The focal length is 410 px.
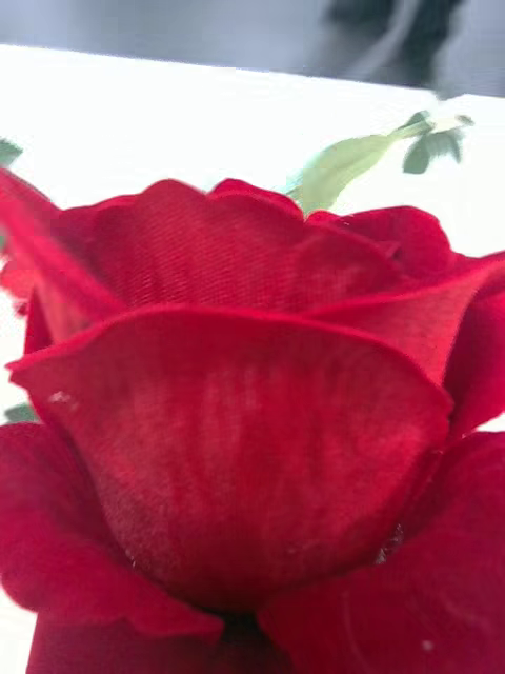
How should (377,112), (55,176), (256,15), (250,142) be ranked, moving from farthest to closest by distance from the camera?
(256,15), (377,112), (250,142), (55,176)

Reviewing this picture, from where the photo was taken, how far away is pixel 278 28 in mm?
1440

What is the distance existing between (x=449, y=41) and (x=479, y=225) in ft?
5.886

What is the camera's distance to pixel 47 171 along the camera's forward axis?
323 mm

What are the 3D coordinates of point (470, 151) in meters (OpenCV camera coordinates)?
(0.261, -0.221, 0.484)

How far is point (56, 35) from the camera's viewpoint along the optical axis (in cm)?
118.7

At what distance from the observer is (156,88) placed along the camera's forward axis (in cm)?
37.5

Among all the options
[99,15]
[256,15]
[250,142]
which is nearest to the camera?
[250,142]

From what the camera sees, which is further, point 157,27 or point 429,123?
point 157,27

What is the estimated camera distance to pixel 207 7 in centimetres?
134.0

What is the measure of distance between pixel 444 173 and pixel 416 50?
1.604m

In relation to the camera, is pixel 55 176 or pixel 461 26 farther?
pixel 461 26

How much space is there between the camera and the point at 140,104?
0.365 metres

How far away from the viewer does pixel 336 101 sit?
0.438m

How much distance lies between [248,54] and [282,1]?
283mm

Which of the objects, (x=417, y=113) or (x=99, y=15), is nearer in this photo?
(x=417, y=113)

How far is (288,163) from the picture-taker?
39.7cm

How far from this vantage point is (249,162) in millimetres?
383

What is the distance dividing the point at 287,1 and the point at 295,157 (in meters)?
1.493

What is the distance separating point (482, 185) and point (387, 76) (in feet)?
4.581

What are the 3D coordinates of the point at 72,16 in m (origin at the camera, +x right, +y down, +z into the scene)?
(-0.525, -0.948, 1.204)

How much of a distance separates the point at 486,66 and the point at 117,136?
6.808 ft

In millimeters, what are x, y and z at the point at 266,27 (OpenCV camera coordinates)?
(57, -1079, 1421)
